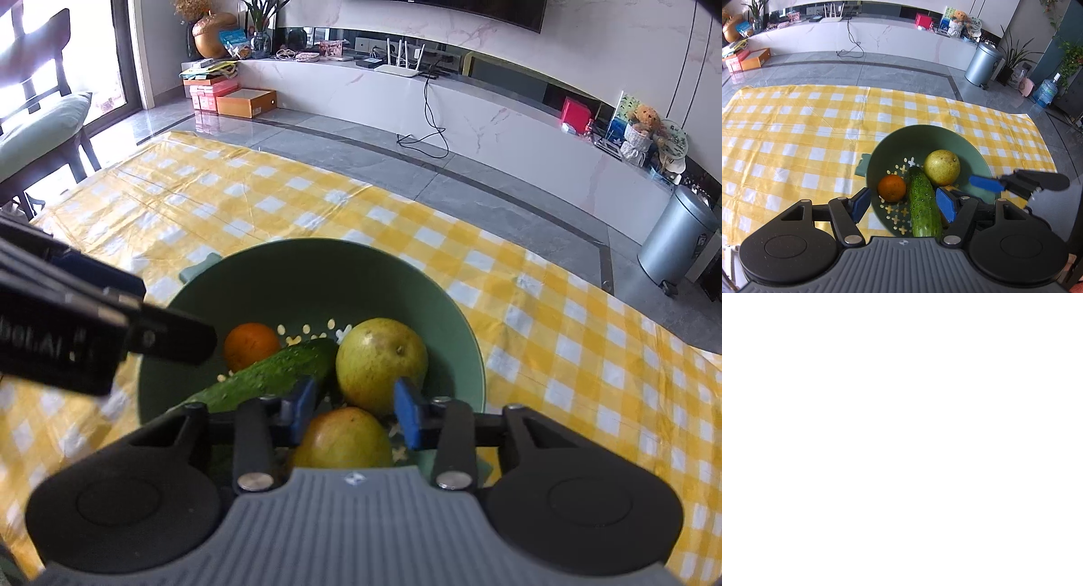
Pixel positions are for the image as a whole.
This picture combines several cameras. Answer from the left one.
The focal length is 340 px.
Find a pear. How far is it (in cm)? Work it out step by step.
Location: (381, 363)
Endpoints: (361, 408), (399, 321)
Apparent size = √((399 − 361)² + (408 − 321)²) = 95 px
Physical size ≈ 5.7 cm
Distance = focal length × physical size / apparent size = 340 × 5.7 / 95 = 20.4 cm
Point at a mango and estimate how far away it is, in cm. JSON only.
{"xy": [343, 439], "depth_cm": 16.7}
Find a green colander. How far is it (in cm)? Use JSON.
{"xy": [317, 271], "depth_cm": 24.3}
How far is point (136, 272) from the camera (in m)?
0.307
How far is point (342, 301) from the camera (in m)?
0.255
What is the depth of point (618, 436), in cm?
21.9
